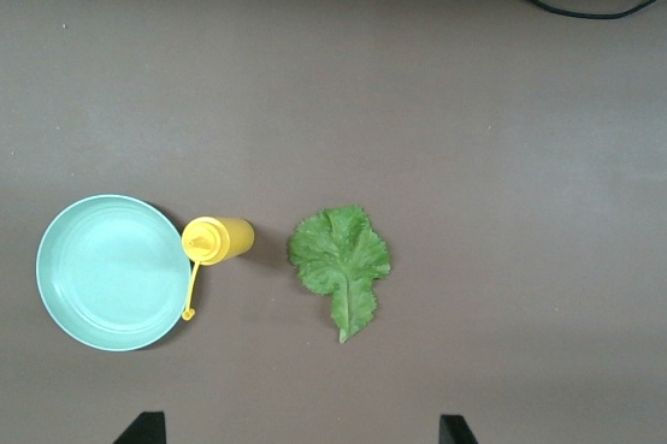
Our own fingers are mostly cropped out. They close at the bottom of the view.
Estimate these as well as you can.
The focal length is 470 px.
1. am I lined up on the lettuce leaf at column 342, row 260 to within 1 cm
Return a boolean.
False
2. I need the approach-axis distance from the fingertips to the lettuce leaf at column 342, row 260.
Roughly 42.1 cm
